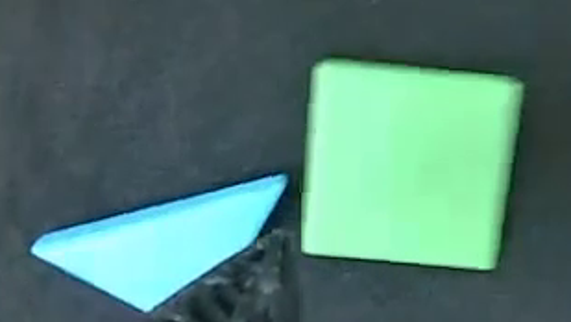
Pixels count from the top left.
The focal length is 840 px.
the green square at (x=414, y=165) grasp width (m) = 0.037
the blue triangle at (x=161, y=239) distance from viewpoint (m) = 0.154
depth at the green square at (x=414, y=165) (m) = 0.148
